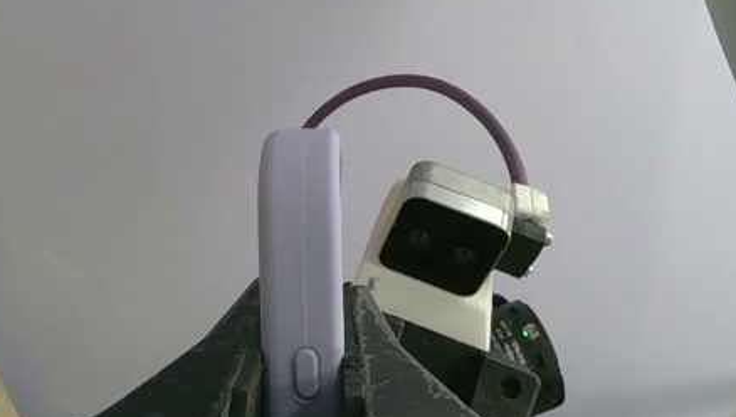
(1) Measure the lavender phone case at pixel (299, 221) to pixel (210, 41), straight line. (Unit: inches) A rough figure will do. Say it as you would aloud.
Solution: twenty-seven inches
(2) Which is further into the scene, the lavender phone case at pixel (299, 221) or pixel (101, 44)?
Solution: pixel (101, 44)
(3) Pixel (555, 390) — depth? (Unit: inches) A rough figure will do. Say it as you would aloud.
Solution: fourteen inches
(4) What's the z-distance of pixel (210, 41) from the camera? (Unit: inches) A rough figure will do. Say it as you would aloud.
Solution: thirty inches
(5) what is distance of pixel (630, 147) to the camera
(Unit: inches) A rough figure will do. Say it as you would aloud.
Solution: thirty-three inches
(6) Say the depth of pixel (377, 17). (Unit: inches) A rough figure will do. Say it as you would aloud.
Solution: thirty-one inches
